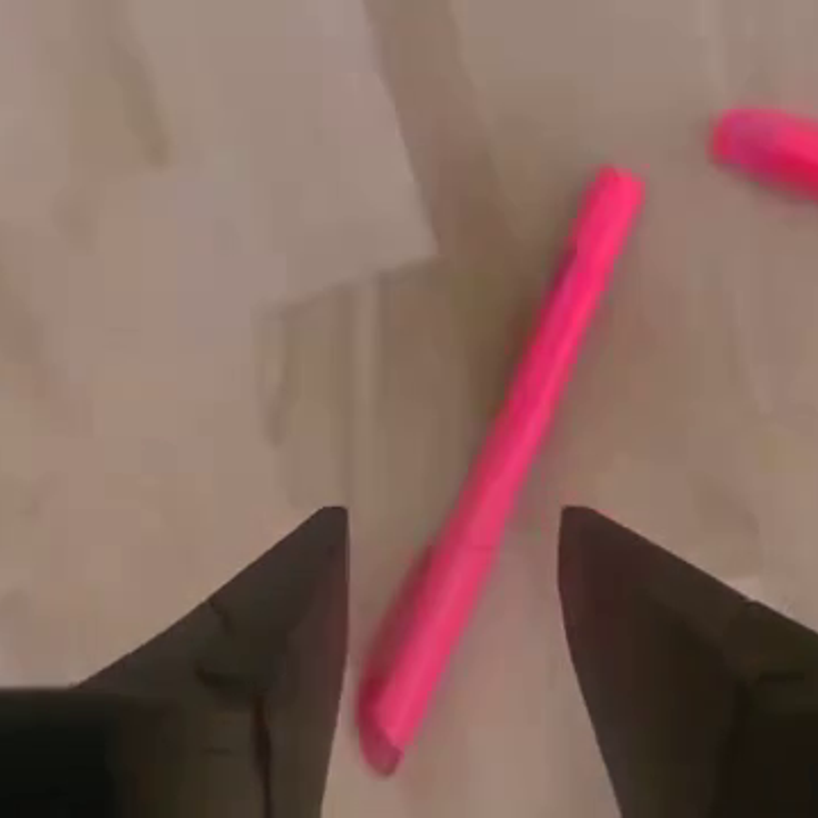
[request] Quick one: lateral offset from the jaws to the pink marker at (501, 464) (metres)?
[reply] 0.012 right
[request] Approach-axis distance from fingertips to the pink marker at (501, 464), please. Measure in metres. Leave out the unit.
[reply] 0.037
